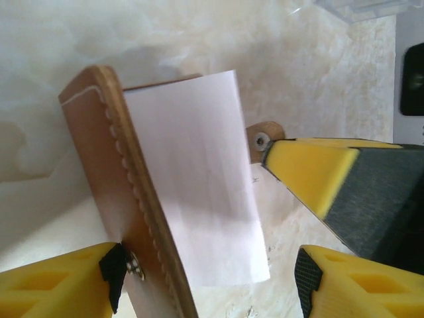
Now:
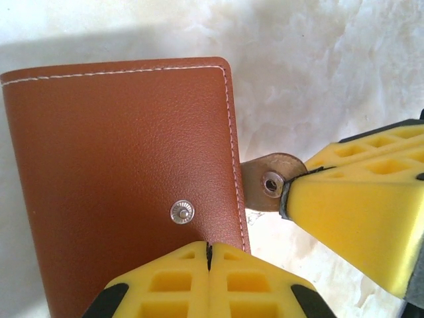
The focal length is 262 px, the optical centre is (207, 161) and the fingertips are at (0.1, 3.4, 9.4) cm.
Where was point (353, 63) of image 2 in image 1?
[330, 96]
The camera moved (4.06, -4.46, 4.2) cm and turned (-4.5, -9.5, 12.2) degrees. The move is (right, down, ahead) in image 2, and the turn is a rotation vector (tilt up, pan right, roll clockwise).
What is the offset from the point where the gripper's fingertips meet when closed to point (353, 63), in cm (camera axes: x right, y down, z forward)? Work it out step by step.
Same point in image 1: (330, 96)
Lens distortion: small
Without the rotation = (330, 96) rotated by (4.5, 9.5, -12.2) degrees = (371, 33)
Parallax in y = 33 - 63 = -30 px
Pixels from centre = 33 - 161 = -128 px
Depth = (focal length × move down - pixels from centre × move ahead) / parallax = (262 × (-4.46) - (-128) × 4.2) / (-30) = (-1168.52 - (-537.6)) / (-30) = -630.92 / (-30) = 21.0 cm
Right of the camera ≈ 11.8 cm
Down from the camera ≈ -8.0 cm
From the fingertips = (right, down, depth) - fingertips = (11.8, -8.0, 21.0) - (0.1, 3.4, 9.4) = (11.7, -11.4, 11.6) cm
If I closed now, would that point be between the fingertips? no
